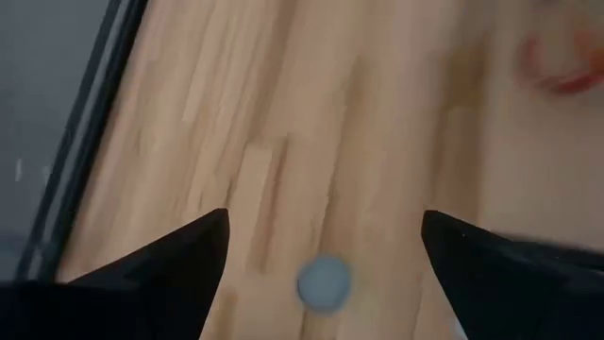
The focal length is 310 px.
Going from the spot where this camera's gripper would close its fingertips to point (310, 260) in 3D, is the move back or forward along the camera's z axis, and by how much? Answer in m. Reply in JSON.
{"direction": "forward", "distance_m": 0.305}

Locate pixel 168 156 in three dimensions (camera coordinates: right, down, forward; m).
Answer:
(-0.214, -0.026, 0.479)

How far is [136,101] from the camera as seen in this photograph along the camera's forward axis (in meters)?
0.510

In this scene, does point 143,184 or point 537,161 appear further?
point 143,184

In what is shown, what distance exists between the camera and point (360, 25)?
48.1 cm

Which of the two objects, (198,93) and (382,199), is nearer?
(382,199)

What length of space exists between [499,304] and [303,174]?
0.374 meters

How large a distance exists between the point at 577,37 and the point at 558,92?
89 mm

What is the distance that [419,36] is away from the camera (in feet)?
1.519

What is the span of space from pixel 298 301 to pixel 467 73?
400mm

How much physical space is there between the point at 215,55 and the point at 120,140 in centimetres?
21.0

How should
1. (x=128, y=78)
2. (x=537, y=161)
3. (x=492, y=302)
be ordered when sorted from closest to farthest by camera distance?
(x=492, y=302), (x=537, y=161), (x=128, y=78)

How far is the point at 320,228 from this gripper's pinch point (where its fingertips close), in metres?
0.318

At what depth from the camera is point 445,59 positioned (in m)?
0.449

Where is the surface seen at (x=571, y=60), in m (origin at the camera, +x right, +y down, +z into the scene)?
(0.371, -0.155, 0.420)

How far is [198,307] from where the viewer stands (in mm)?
82

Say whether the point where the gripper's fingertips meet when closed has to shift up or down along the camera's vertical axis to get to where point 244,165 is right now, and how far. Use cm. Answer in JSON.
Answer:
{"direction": "up", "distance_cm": 3.0}

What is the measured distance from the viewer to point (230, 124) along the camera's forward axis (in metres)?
0.475

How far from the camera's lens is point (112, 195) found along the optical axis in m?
0.479

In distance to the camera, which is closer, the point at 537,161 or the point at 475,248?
the point at 475,248

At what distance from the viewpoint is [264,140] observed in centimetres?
46.1

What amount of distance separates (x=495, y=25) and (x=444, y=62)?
97 mm

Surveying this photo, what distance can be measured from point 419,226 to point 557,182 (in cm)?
18.3

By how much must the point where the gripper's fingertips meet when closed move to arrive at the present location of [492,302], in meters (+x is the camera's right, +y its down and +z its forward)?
(0.036, 0.013, -0.036)

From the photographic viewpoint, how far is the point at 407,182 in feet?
1.372

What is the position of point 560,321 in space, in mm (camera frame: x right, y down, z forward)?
(48, 28, 57)

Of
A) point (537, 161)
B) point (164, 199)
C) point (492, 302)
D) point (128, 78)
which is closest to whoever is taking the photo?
point (492, 302)
